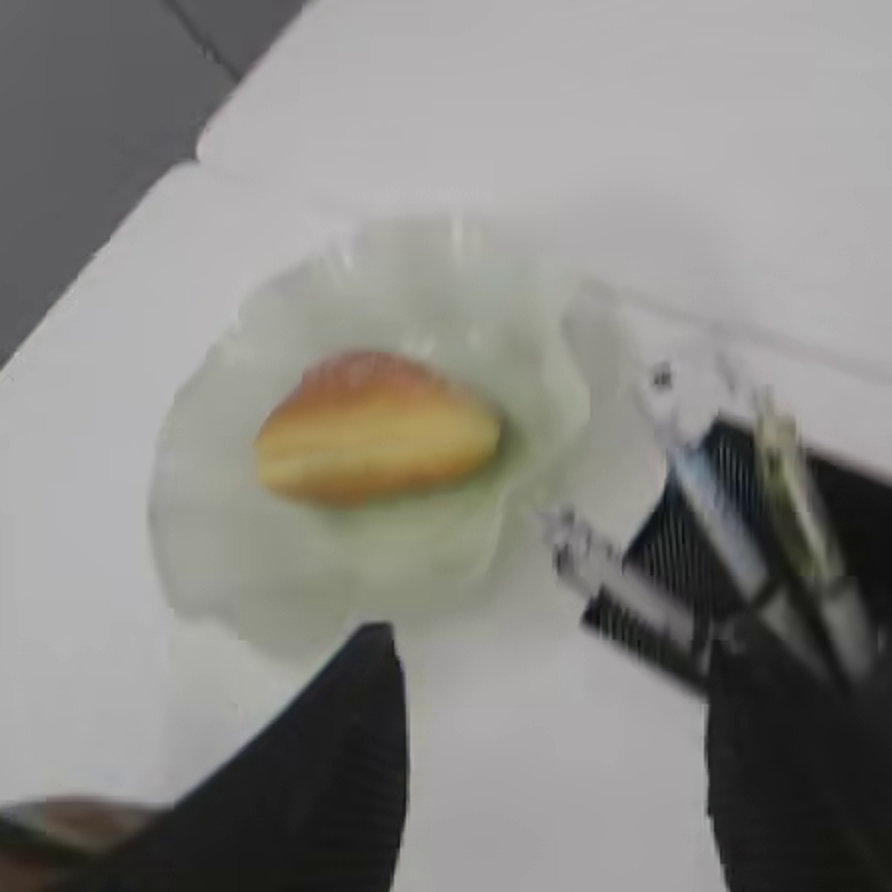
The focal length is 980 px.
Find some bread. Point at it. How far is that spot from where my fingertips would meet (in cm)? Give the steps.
Where the fingertips would meet: at (552, 647), depth ≈ 12.1 cm
Bread: at (381, 425), depth ≈ 39.6 cm
Ahead = object depth - fingertip depth = 39.6 - 12.1 = 27.5 cm
Right of the fingertips ≈ -7.2 cm
Down from the fingertips ≈ -3.2 cm
Straight-line distance = √(ahead² + right² + down²) = √(27.5² + (-7.2)² + (-3.2)²) = 28.6 cm
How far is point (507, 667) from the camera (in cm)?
38.7
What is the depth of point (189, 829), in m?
0.08
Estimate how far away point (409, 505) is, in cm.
44.4
